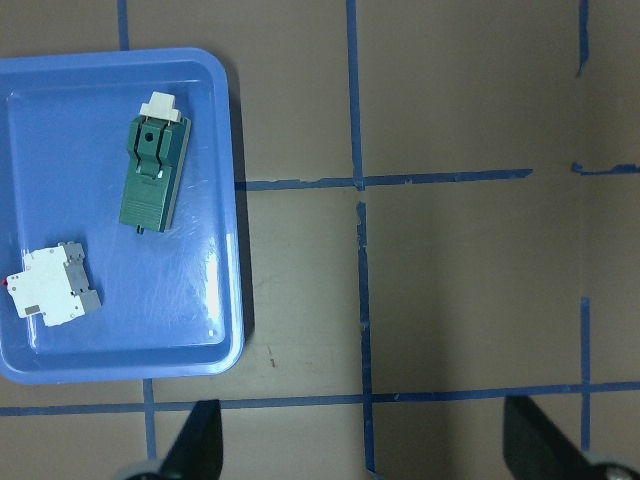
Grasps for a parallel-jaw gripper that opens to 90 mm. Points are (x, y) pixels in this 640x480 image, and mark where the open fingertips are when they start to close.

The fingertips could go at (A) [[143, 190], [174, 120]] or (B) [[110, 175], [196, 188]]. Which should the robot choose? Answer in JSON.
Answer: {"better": "B", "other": "too_narrow"}

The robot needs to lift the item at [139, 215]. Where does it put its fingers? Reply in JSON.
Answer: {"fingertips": [[124, 158], [188, 173]]}

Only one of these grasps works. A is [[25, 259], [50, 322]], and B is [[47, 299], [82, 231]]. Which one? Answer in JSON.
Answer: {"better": "A", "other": "finger_hits_object"}

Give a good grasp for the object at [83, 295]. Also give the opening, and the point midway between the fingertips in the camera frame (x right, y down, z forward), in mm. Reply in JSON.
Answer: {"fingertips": [[44, 244], [65, 325]], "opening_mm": 89, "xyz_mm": [-286, 46, 494]}

